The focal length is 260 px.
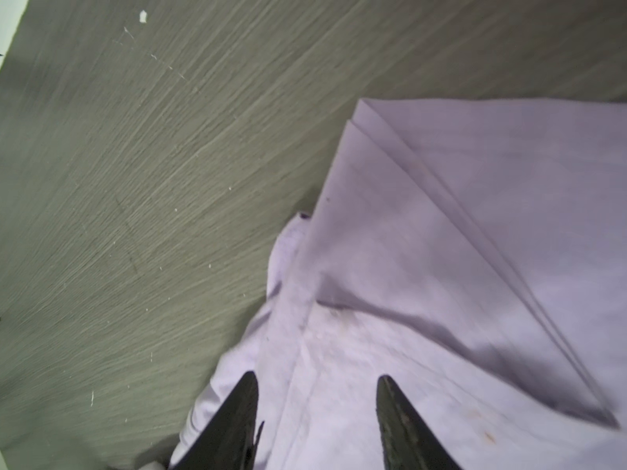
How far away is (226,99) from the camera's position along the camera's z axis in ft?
0.522

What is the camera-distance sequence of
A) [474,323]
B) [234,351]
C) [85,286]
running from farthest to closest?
[85,286] > [234,351] > [474,323]

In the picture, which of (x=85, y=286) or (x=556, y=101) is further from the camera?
(x=85, y=286)

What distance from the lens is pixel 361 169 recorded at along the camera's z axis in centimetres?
13.0

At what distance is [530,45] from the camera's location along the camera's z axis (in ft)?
0.315

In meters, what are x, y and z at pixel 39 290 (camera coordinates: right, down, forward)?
(-0.318, 0.060, 0.312)

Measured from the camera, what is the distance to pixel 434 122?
0.113 metres

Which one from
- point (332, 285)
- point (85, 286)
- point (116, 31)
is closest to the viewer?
point (332, 285)

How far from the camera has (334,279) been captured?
0.143m

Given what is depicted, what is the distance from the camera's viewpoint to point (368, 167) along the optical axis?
0.128 metres

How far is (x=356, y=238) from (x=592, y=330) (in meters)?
0.100

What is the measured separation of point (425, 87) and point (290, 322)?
0.130 meters

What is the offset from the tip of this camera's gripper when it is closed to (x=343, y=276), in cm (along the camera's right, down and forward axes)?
(1.5, -3.0, 4.8)

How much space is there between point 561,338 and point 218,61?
0.702 feet

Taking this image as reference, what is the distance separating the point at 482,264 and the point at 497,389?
55 mm

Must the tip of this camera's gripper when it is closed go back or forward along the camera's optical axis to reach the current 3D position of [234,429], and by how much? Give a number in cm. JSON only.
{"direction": "back", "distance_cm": 2.5}

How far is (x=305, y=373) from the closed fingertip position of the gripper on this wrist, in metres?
0.067

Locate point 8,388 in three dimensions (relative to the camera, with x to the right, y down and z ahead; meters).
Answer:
(-0.473, 0.223, 0.415)

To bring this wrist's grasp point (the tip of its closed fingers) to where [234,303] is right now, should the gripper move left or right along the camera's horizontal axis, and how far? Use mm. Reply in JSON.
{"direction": "left", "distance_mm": 54}

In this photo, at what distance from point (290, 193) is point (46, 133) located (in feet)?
0.880

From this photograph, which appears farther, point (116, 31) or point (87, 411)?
point (87, 411)

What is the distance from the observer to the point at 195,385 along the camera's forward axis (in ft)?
0.699

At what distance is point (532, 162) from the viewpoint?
0.101 meters

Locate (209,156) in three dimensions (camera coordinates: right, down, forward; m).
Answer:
(-0.066, -0.047, 0.171)

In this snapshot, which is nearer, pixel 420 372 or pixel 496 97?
pixel 496 97

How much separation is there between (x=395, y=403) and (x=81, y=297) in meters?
0.325

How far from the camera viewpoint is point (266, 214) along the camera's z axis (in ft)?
0.519
